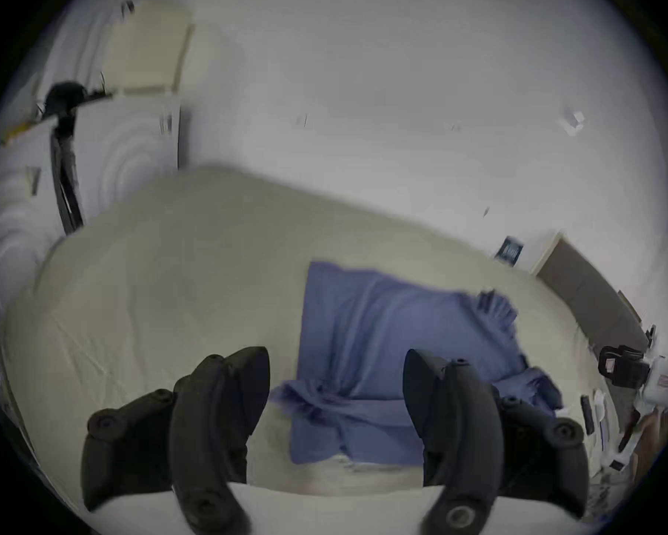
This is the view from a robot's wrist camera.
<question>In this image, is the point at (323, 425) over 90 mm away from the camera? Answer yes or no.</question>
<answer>yes</answer>
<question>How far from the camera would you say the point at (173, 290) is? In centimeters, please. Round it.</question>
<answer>about 29 cm</answer>
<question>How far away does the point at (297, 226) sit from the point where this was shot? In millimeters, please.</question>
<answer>about 560 mm</answer>
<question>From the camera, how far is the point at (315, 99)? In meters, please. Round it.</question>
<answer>about 0.68 m</answer>
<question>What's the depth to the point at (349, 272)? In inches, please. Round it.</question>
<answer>about 18 in</answer>
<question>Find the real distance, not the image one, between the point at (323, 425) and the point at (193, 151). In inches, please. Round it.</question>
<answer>about 50 in</answer>
